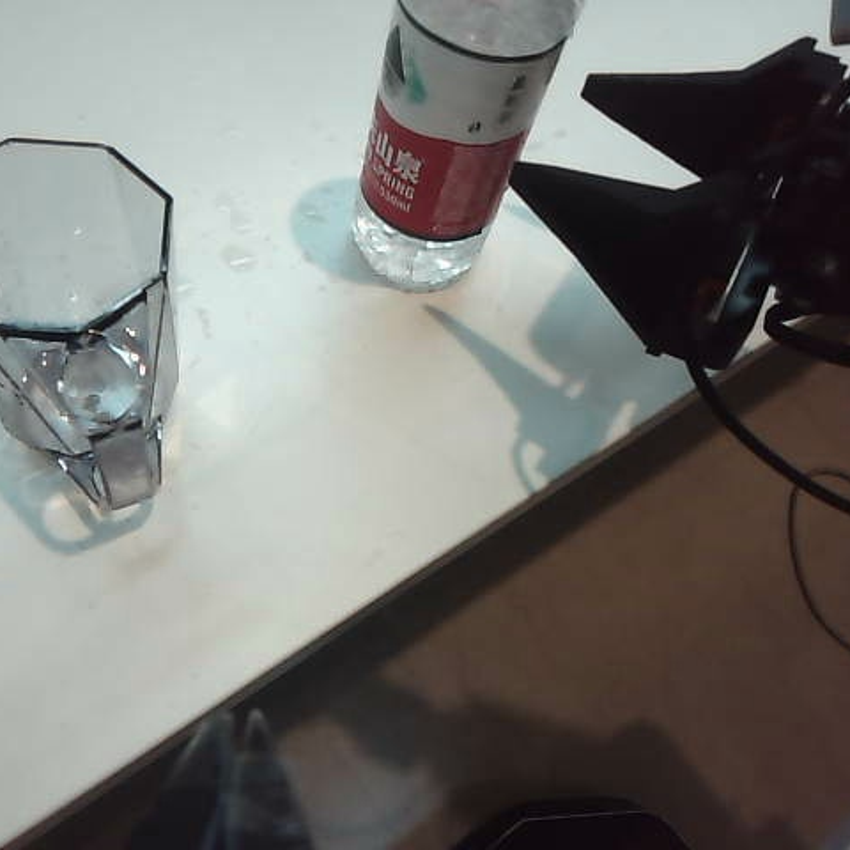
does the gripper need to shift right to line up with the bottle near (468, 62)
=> yes
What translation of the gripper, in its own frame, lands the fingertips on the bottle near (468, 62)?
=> right by 5.9 cm / up by 5.4 cm / forward by 24.0 cm
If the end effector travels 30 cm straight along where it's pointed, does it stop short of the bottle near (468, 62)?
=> no
